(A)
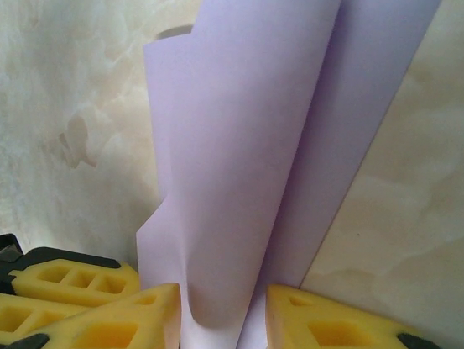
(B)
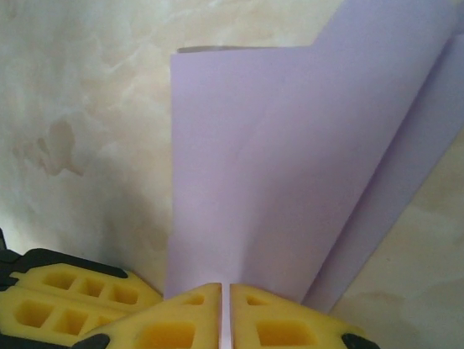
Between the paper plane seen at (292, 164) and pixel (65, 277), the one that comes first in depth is the paper plane seen at (292, 164).
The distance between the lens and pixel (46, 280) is twelve centimetres.
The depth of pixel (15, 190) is twenty centimetres.
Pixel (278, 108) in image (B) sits nine centimetres from the camera.
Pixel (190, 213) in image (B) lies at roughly eleven centimetres from the camera.
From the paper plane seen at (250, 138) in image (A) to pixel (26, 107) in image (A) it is twenty-one centimetres.
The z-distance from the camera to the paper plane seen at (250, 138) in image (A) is seven centimetres.
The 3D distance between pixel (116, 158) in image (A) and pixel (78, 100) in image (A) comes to four centimetres.
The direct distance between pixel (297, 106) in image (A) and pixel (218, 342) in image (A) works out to eight centimetres.
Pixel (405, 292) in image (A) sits seven centimetres from the camera.
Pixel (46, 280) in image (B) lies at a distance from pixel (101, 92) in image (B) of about seven centimetres.
